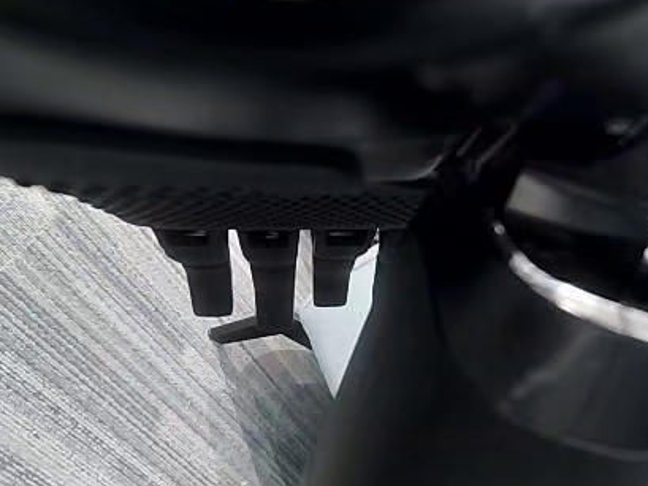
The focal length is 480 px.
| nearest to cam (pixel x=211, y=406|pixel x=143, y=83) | Pixel x=143, y=83. |
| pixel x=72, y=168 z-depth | 0.06 m. |
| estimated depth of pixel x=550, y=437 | 0.05 m. |
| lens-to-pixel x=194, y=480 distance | 0.58 m. |
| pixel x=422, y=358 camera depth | 0.06 m. |
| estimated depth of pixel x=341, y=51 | 0.05 m. |
